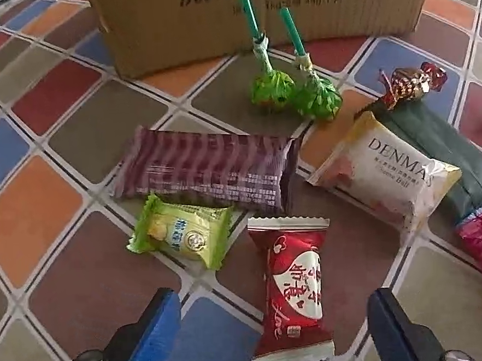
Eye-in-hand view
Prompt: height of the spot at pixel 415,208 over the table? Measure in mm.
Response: Its height is 23 millimetres.

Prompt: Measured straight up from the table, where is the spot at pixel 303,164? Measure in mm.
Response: It's 0 millimetres up.

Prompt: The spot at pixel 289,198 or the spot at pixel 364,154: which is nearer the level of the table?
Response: It's the spot at pixel 289,198.

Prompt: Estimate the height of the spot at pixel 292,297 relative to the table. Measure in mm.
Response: It's 19 millimetres up.

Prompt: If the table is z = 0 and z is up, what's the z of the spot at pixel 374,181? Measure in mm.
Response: Its height is 22 millimetres.

